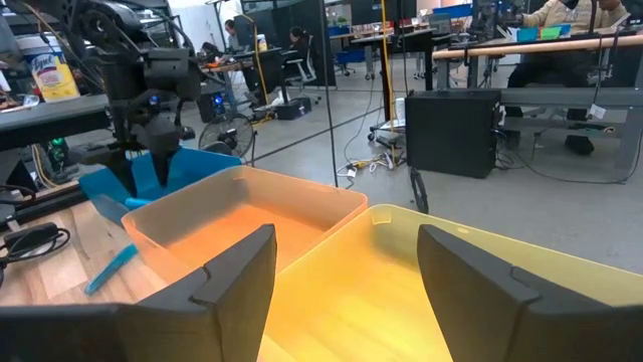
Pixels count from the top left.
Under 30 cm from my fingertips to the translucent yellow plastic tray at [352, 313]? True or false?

True

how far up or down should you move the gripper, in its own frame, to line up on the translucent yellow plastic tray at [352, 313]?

16.0 cm down

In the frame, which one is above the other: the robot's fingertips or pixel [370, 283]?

The robot's fingertips

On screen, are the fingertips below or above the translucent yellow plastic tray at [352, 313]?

Above

